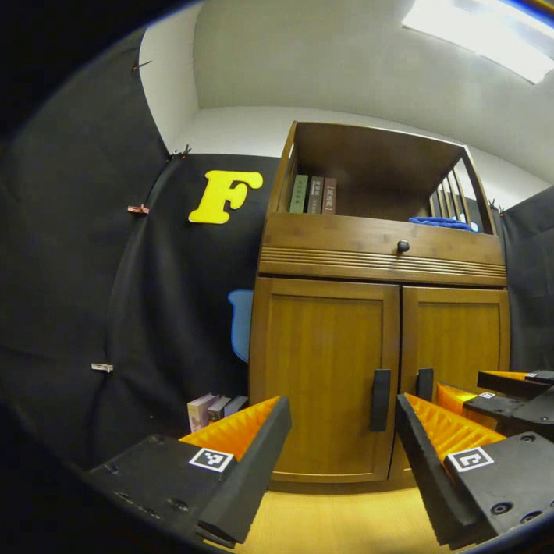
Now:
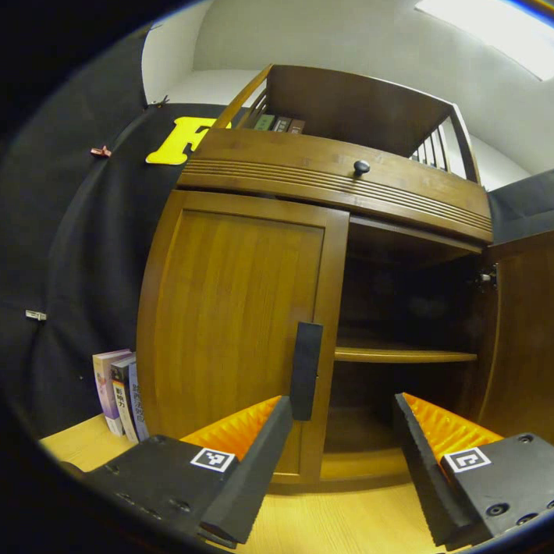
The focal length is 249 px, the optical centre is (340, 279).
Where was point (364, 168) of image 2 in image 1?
[405, 246]
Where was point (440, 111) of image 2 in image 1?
[453, 154]
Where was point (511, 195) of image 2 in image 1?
[524, 213]
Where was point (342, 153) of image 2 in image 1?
[384, 231]
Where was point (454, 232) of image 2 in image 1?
[478, 284]
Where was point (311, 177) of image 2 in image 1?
[366, 259]
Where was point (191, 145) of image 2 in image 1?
[230, 202]
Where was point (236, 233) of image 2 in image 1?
[319, 311]
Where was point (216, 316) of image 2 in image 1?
[313, 371]
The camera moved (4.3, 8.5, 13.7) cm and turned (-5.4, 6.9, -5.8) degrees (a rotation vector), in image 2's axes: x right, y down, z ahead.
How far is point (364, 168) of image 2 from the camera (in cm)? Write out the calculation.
Same point in image 1: (405, 246)
Lens distortion: too large to triangulate
Depth by eye ≈ 34.4 cm
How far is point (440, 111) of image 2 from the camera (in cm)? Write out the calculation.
Same point in image 1: (453, 154)
Lens distortion: too large to triangulate
Depth by eye ≈ 58.3 cm
